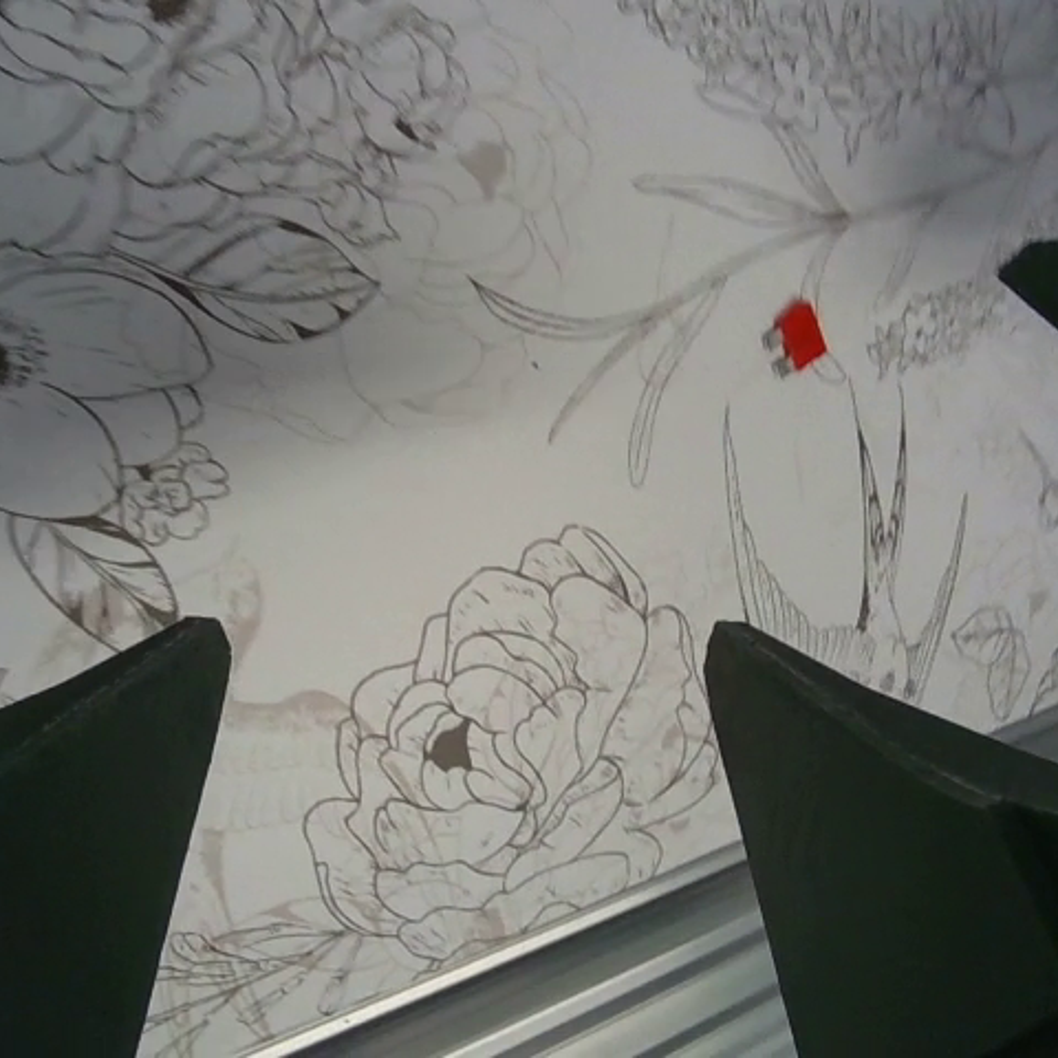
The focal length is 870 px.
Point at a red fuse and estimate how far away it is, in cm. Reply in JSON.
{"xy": [796, 336], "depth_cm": 27.0}
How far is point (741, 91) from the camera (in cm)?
24.2
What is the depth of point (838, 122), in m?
0.260
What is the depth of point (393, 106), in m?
0.198
